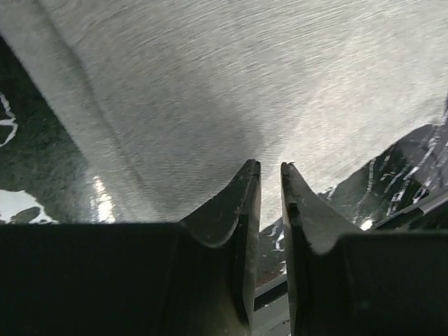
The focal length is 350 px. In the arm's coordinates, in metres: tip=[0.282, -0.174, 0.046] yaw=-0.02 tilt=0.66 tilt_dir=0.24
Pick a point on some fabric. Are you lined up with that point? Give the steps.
Fabric: pixel (196, 39)
Spot straight below the gripper: (236, 131)
Gap right in the image ≈ -0.012 m
Gap up in the image ≈ 0.051 m
Image right, in the arm's axes = (cos(yaw), sin(yaw)) = (cos(-0.02), sin(-0.02)) = (1.000, -0.020)
Image up, in the arm's axes = (-sin(yaw), cos(yaw)) = (0.020, 1.000)
Move = gap right × image right + gap up × image up = -0.012 × (1.000, -0.020) + 0.051 × (0.020, 1.000) = (-0.011, 0.051) m
New position = tip + move = (0.282, -0.174) + (-0.011, 0.051) = (0.271, -0.123) m
Length of the move = √((-0.011)² + 0.051²) = 0.052 m
Lined up (within 0.02 m)? 0.052 ≥ 0.02, so no
